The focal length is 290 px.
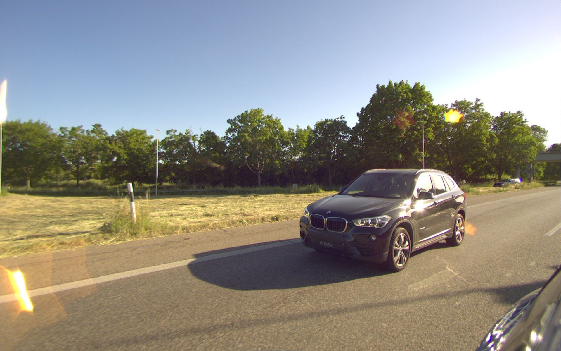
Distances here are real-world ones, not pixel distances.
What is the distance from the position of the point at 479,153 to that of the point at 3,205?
65536 millimetres

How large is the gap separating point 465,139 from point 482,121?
3.61 meters

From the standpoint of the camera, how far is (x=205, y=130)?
155ft

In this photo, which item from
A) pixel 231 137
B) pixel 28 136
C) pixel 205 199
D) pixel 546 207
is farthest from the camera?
pixel 28 136

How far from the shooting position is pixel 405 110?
136 feet

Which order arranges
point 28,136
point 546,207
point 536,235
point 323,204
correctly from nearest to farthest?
point 323,204
point 536,235
point 546,207
point 28,136

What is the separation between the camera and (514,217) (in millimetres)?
10163

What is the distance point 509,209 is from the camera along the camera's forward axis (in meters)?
12.1

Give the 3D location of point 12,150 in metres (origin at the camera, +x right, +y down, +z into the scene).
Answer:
(-48.11, -3.80, 52.82)

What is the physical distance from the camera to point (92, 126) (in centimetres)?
5473

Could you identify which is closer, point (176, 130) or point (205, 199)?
point (205, 199)

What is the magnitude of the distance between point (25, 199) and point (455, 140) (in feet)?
186

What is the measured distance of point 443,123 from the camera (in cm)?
4493

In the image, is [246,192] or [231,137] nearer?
[246,192]

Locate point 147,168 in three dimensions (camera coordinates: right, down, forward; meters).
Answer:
(-21.29, -0.60, 47.63)

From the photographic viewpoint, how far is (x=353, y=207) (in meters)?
4.79

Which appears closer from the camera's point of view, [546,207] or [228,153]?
[546,207]

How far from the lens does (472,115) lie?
156 feet

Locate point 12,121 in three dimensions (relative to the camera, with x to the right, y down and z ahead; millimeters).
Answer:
(-50144, -9194, 55060)

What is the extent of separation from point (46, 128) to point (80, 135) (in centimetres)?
1224

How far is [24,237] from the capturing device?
669cm

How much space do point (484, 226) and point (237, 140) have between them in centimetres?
4464

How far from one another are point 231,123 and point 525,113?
53.6 m
